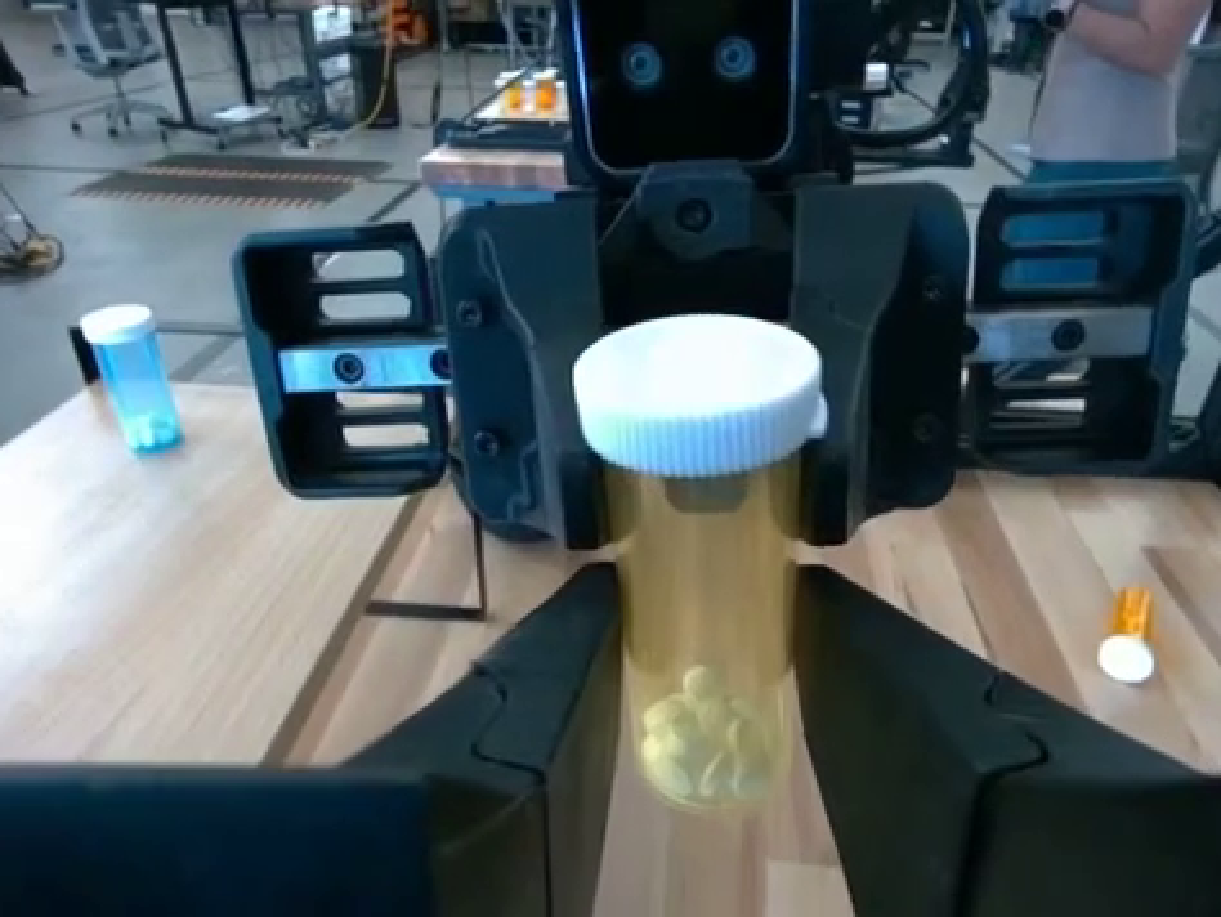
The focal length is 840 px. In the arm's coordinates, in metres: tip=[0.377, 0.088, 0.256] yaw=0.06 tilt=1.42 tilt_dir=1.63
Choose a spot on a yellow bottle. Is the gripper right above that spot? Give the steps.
Yellow bottle: pixel (704, 570)
Where the gripper would land: (722, 606)
Offset right in the picture ~ -0.004 m
Offset up in the picture ~ -0.013 m, ignoring height (the point only appears above the landing spot because of the viewpoint)
Picture right, in the arm's axes = (cos(yaw), sin(yaw)) = (cos(0.06), sin(0.06)) = (0.998, 0.060)
Picture up, in the arm's axes = (-sin(yaw), cos(yaw)) = (-0.060, 0.998)
Move = offset right * picture right + offset up * picture up = -0.004 * (0.998, 0.060) + (-0.013) * (-0.060, 0.998) = (-0.003, -0.013) m
Target = tip + move = (0.377, 0.088) + (-0.003, -0.013) = (0.374, 0.075) m
Distance to move = sqrt((-0.003)**2 + (-0.013)**2) = 0.013 m
Lined up (within 0.02 m)? 0.013 < 0.02, so yes
